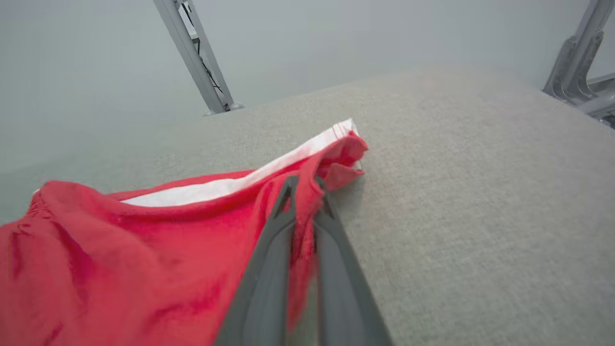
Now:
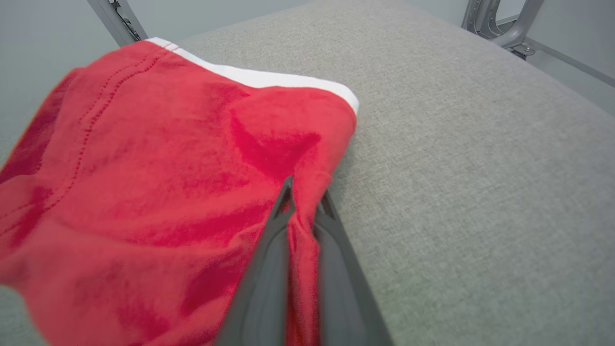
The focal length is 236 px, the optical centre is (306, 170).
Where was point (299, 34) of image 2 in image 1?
[410, 121]
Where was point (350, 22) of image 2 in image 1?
[468, 109]
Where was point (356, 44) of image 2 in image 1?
[488, 145]
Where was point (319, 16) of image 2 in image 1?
[427, 96]
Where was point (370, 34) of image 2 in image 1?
[501, 131]
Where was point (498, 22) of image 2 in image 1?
[588, 81]
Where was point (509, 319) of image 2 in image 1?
out of view
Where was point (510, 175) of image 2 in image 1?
out of view
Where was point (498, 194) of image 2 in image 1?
out of view
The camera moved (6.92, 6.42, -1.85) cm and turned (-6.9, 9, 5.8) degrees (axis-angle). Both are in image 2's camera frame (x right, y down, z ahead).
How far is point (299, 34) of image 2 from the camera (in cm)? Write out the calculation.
In image 1: (410, 121)
Lens distortion: small
Corrected for the turn = (410, 121) rotated by (6.9, -9, -5.8) degrees = (364, 86)
Parallax in x = 364 - 299 = 65 px
Pixels from centre = 364 - 306 = 58 px
Depth = (focal length * move right - pixels from centre * move ahead) / parallax = (236 * 6.92 - 58 * (-1.85)) / 65 = (1633.12 - (-107.3)) / 65 = 1740.42 / 65 = 26.8 cm
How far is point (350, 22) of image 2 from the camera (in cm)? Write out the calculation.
In image 1: (468, 109)
Lens distortion: small
Corrected for the turn = (468, 109) rotated by (6.9, -9, -5.8) degrees = (416, 71)
Parallax in x = 416 - 350 = 66 px
Pixels from centre = 416 - 306 = 110 px
Depth = (focal length * move right - pixels from centre * move ahead) / parallax = (236 * 6.92 - 110 * (-1.85)) / 66 = (1633.12 - (-203.5)) / 66 = 1836.62 / 66 = 27.8 cm
